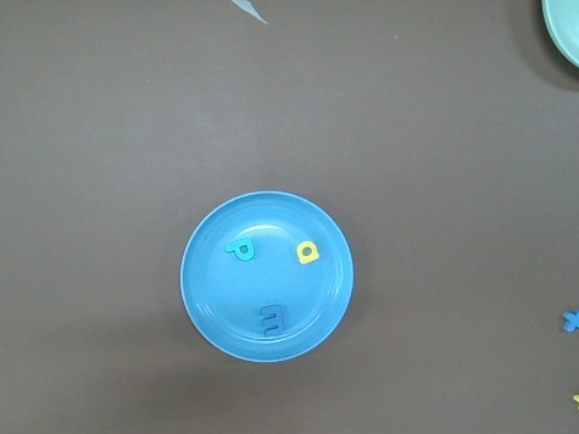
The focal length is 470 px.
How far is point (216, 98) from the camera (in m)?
0.53
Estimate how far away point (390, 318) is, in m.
0.58
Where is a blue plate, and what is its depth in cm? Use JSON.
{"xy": [268, 267], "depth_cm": 55.4}
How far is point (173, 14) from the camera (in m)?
0.52
